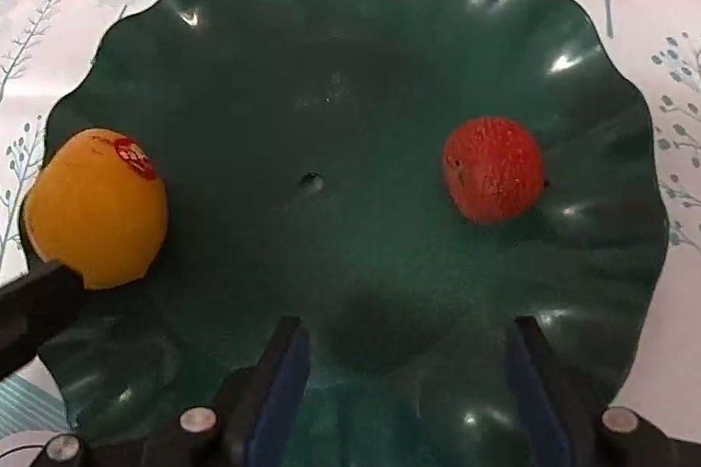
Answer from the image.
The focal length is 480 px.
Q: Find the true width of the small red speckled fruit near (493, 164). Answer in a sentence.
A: I'd estimate 30 millimeters.
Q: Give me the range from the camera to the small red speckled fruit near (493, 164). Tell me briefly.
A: Maybe 137 millimeters.
